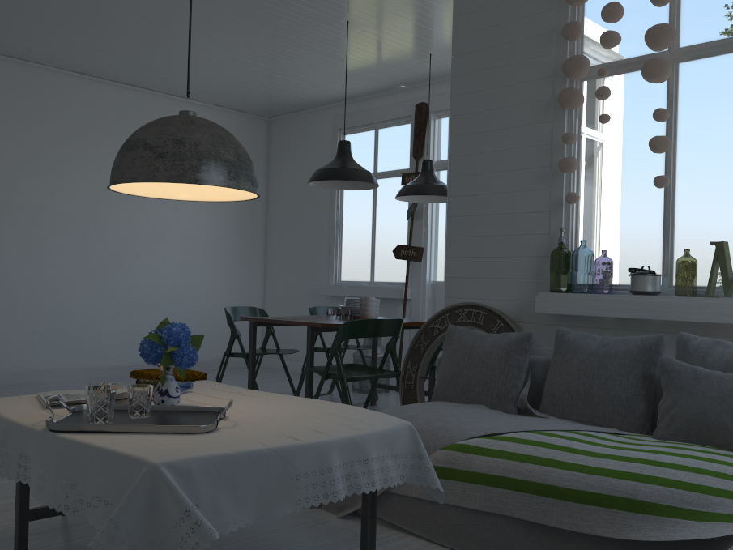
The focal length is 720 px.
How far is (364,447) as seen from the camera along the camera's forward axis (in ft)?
8.37

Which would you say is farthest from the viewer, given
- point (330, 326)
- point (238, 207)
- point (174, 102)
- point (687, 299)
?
point (238, 207)

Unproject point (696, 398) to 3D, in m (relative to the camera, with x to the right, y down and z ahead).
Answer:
(1.54, 0.58, 3.35)

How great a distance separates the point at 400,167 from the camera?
8.90m

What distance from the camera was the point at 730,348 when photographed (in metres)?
3.49

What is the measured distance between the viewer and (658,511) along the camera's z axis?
107 inches

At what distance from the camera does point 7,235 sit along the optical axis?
808 centimetres

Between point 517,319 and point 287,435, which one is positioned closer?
point 287,435

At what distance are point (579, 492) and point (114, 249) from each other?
24.1 ft

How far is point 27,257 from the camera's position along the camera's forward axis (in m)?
8.24

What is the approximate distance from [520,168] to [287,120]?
611 centimetres

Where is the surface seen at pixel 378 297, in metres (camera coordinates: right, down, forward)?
(0.15, 0.28, 8.78)

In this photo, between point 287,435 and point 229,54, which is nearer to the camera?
point 287,435

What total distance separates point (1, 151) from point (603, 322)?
681cm

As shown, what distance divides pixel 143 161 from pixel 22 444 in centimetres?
110

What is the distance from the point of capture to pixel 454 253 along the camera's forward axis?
5239 mm

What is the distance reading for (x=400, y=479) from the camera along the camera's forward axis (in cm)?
275

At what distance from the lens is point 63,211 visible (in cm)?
853

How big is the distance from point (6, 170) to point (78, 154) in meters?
0.86

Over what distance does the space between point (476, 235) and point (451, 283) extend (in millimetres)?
403

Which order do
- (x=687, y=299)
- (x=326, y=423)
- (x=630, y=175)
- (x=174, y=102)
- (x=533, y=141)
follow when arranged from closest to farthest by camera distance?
(x=326, y=423), (x=687, y=299), (x=630, y=175), (x=533, y=141), (x=174, y=102)

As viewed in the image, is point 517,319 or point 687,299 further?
point 517,319

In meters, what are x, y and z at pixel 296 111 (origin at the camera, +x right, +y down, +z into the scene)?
(-1.00, -2.32, 10.21)
